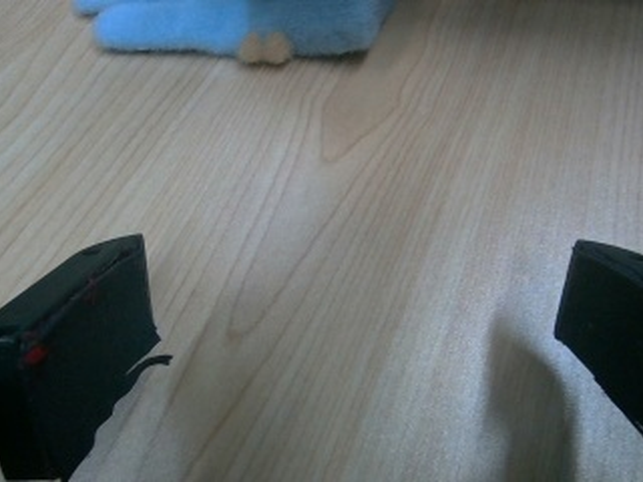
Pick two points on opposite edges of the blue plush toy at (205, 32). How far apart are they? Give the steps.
Physical size ≈ 10.3 cm
Edges: (95, 32), (376, 32)
Size in pixels = 376 − 95 = 281 px
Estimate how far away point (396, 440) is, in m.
0.091
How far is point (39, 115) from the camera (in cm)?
14.8
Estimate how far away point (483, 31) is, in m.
0.157
